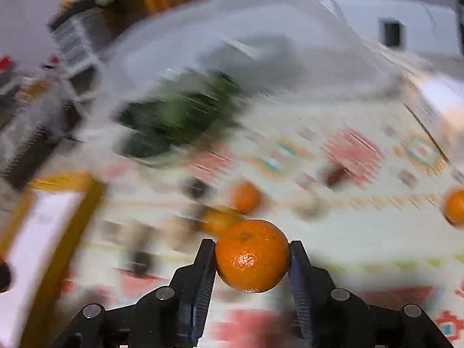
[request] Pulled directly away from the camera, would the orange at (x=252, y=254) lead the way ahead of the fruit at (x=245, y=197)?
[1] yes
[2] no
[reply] [2]
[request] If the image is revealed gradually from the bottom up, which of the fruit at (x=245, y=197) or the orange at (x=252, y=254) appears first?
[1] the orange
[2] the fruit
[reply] [1]
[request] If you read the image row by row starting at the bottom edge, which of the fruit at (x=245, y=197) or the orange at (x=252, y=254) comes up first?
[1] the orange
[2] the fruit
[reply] [1]
